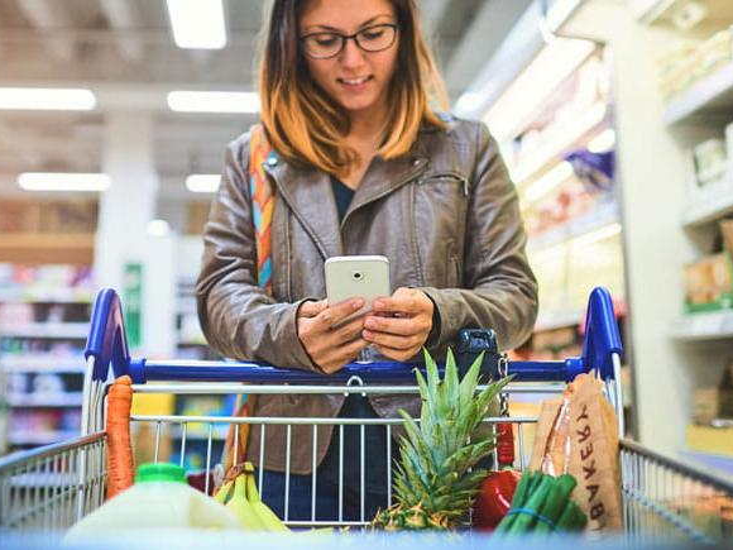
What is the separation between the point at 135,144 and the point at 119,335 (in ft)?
27.8

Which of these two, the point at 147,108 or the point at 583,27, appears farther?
the point at 147,108

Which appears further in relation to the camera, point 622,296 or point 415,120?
point 622,296

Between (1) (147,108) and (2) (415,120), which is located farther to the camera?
(1) (147,108)

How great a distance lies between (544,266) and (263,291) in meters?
2.86

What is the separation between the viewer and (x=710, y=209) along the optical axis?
2.57 meters

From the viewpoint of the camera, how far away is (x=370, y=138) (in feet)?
4.78

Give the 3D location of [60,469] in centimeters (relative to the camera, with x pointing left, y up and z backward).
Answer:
(32, -20, -79)

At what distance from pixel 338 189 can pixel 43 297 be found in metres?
8.00

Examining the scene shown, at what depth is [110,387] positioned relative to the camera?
1.07m

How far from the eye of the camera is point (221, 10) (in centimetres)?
572

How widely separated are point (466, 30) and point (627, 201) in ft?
17.5

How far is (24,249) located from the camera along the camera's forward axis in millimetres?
12517

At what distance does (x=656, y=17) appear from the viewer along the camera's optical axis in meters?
2.83

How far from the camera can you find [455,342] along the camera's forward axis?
3.78 ft

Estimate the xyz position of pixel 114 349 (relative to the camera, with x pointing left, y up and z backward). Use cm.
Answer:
(37, -11, -114)

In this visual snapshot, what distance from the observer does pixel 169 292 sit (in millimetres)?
8818

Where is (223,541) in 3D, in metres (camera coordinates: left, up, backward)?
(0.08, -0.14, -0.41)

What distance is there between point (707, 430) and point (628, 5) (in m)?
1.55

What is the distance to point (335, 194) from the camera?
140cm

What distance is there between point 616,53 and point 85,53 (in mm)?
6985

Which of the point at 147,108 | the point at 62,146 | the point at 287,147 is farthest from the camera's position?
the point at 62,146

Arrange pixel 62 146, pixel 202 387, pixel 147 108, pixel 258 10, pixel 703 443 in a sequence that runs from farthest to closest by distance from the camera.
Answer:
pixel 62 146 > pixel 147 108 > pixel 258 10 > pixel 703 443 > pixel 202 387
